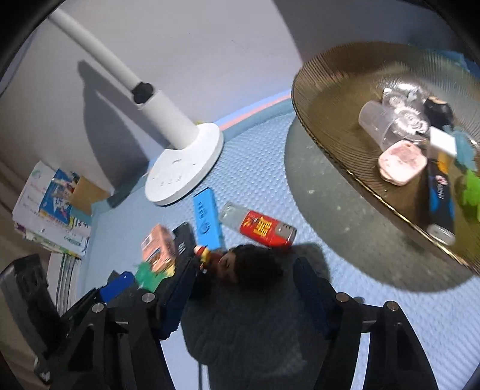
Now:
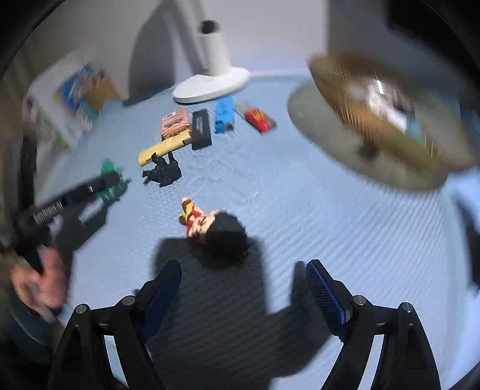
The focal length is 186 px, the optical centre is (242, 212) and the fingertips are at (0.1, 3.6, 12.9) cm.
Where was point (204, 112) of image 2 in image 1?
[186, 230]
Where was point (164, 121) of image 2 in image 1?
[143, 252]
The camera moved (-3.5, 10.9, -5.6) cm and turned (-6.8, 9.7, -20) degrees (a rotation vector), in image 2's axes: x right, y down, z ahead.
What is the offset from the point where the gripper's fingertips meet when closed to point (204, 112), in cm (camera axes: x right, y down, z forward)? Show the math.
In image 1: (186, 230)
Lens distortion: too large to triangulate
Estimated depth ≈ 22.4 cm
Right of the camera ≈ -5.1 cm
Down from the camera ≈ -13.6 cm
Offset = (right, down, depth) - fingertips = (-5.1, -13.6, 22.4) - (0.1, 3.6, 12.9) = (-5.2, -17.2, 9.5) cm
Is that point where the fingertips would close? no
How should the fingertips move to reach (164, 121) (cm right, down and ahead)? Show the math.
In image 1: (143, 252)
Lens distortion: too large to triangulate
Estimated depth ≈ 22.5 cm
Right of the camera ≈ -11.1 cm
Down from the camera ≈ -13.0 cm
Offset = (right, down, depth) - fingertips = (-11.1, -13.0, 22.5) - (0.1, 3.6, 12.9) = (-11.2, -16.6, 9.6) cm
Is that point where the fingertips would close? no
